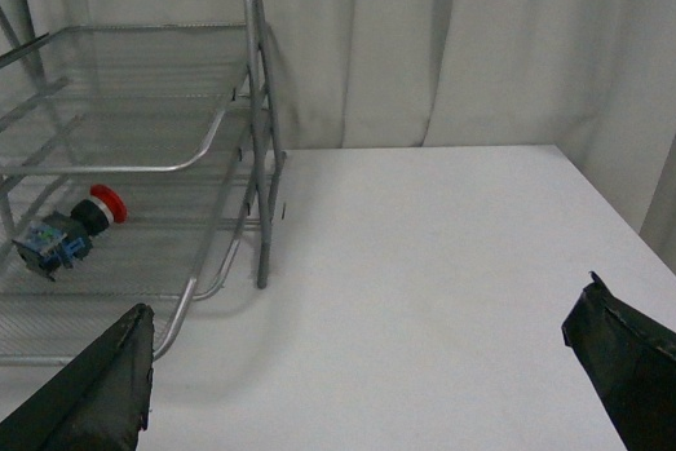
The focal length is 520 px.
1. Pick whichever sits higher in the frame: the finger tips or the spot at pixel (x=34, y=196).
The spot at pixel (x=34, y=196)
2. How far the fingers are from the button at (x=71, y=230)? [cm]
About 33.5cm
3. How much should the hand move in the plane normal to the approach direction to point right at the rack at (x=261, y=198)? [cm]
Left: 4.7cm, down: 18.7cm
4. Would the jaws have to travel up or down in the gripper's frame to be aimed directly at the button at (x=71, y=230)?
Down
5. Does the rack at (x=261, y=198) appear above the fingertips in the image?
Yes
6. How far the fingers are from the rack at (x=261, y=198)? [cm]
About 40.2cm
